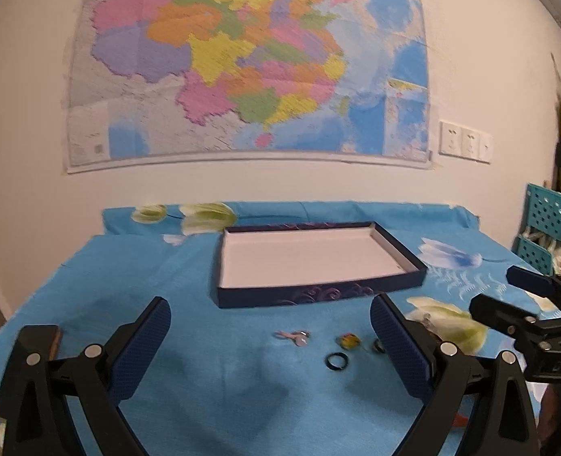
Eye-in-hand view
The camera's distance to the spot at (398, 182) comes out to 22.0 inches.
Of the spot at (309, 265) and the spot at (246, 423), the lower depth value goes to the spot at (246, 423).
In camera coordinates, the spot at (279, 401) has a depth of 6.9 inches.
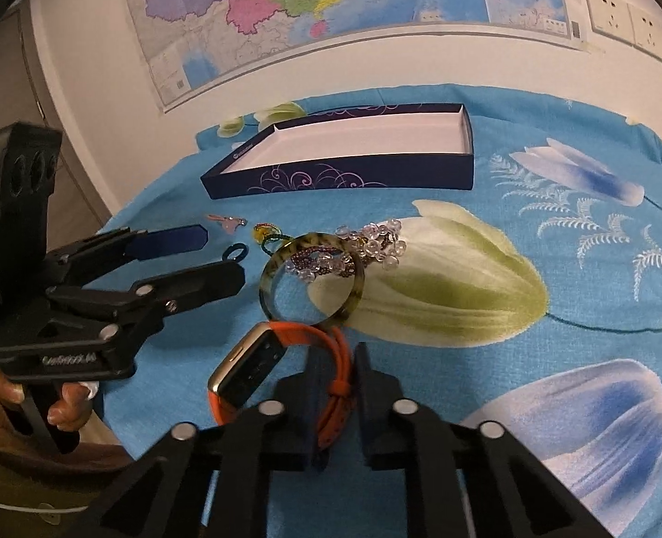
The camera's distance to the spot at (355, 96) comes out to 16.6 inches.
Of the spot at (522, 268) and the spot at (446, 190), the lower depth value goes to the spot at (522, 268).
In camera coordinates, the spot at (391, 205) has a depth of 8.5 inches.
